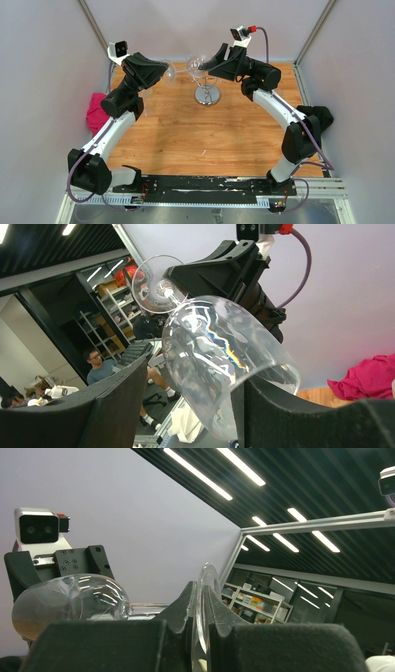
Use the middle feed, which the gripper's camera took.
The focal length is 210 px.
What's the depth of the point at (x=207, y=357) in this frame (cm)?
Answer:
10.8 centimetres
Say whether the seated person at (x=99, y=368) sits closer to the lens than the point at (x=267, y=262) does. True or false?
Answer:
false
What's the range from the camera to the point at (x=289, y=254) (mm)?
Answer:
617 millimetres
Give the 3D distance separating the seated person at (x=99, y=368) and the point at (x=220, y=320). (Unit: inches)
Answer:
123.9 inches
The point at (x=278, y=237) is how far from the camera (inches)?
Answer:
24.0 inches
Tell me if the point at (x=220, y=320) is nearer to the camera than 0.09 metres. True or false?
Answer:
false
